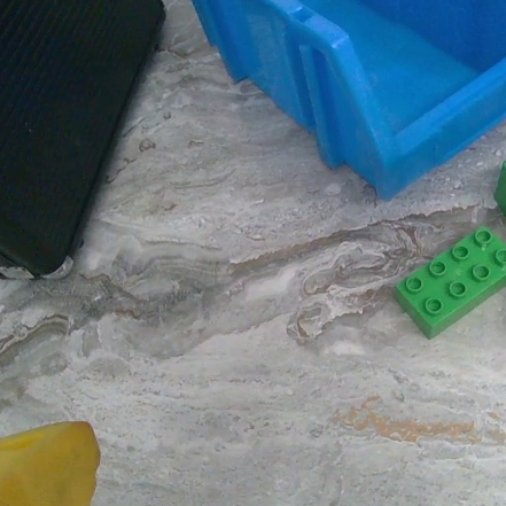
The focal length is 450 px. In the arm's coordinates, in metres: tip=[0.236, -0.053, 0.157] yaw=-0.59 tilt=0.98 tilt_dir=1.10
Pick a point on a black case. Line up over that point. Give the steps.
Black case: pixel (40, 74)
Spot straight below the gripper: (371, 495)
Error right in the image ≈ -0.186 m
Error up in the image ≈ 0.233 m
Image right, in the arm's axes = (cos(yaw), sin(yaw)) = (cos(-0.59), sin(-0.59)) = (0.831, -0.556)
Image up, in the arm's axes = (-sin(yaw), cos(yaw)) = (0.556, 0.831)
Move = error right × image right + error up × image up = -0.186 × (0.831, -0.556) + 0.233 × (0.556, 0.831) = (-0.025, 0.297) m
New position = tip + move = (0.236, -0.053) + (-0.025, 0.297) = (0.211, 0.244) m
Length of the move = √((-0.025)² + 0.297²) = 0.298 m
Lined up before the move (within 0.02 m)? 0.298 ≥ 0.02, so no
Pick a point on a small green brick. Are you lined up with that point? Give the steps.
Small green brick: pixel (438, 293)
Spot straight below the gripper: (371, 495)
Error right in the image ≈ 0.044 m
Error up in the image ≈ 0.097 m
Image right, in the arm's axes = (cos(yaw), sin(yaw)) = (cos(-0.59), sin(-0.59)) = (0.831, -0.556)
Image up, in the arm's axes = (-sin(yaw), cos(yaw)) = (0.556, 0.831)
Move = error right × image right + error up × image up = 0.044 × (0.831, -0.556) + 0.097 × (0.556, 0.831) = (0.090, 0.056) m
New position = tip + move = (0.236, -0.053) + (0.090, 0.056) = (0.326, 0.003) m
Length of the move = √(0.090² + 0.056²) = 0.106 m
Lined up (within 0.02 m)? 0.106 ≥ 0.02, so no
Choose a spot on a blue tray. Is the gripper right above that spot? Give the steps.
Blue tray: pixel (395, 83)
Spot straight below the gripper: (371, 495)
Error right in the image ≈ 0.036 m
Error up in the image ≈ 0.286 m
Image right, in the arm's axes = (cos(yaw), sin(yaw)) = (cos(-0.59), sin(-0.59)) = (0.831, -0.556)
Image up, in the arm's axes = (-sin(yaw), cos(yaw)) = (0.556, 0.831)
Move = error right × image right + error up × image up = 0.036 × (0.831, -0.556) + 0.286 × (0.556, 0.831) = (0.189, 0.218) m
New position = tip + move = (0.236, -0.053) + (0.189, 0.218) = (0.425, 0.165) m
Length of the move = √(0.189² + 0.218²) = 0.289 m
Lined up (within 0.02 m)? 0.289 ≥ 0.02, so no
